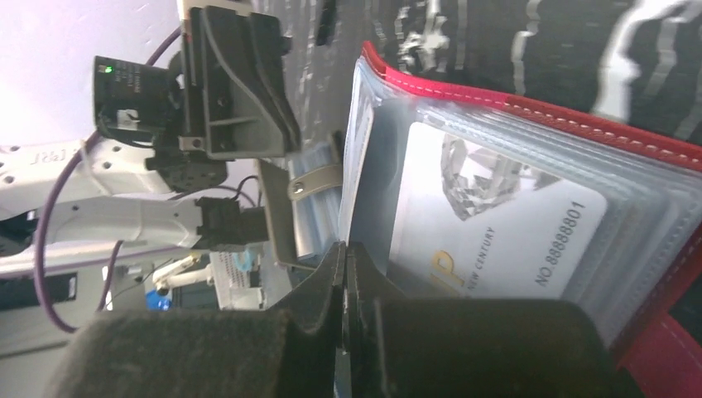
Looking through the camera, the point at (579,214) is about 8 cm away.
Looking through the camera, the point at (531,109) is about 10 cm away.
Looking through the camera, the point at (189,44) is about 25 cm away.
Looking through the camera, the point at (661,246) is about 7 cm away.
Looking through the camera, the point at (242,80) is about 22 cm away.
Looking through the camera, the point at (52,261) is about 80 cm away.
